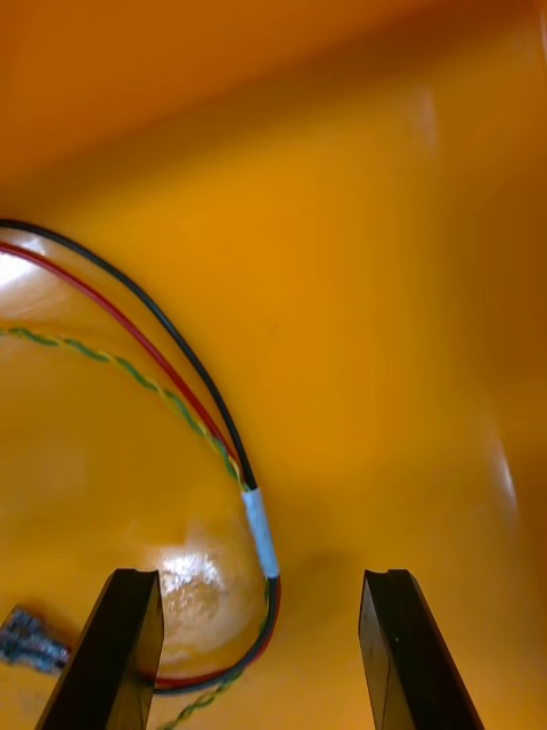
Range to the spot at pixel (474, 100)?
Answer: 84 mm.
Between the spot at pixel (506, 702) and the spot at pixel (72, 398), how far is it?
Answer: 149 mm.
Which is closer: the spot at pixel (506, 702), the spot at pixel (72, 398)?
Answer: The spot at pixel (72, 398).
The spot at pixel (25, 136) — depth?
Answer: 73 mm.
